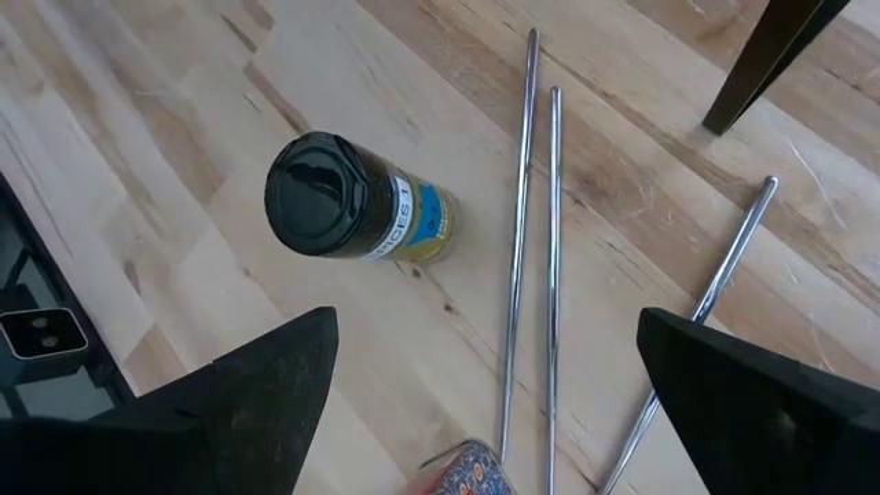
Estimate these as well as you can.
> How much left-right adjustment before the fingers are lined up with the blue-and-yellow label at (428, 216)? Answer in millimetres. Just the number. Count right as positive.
-20
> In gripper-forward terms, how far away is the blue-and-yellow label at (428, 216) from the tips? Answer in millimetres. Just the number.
99
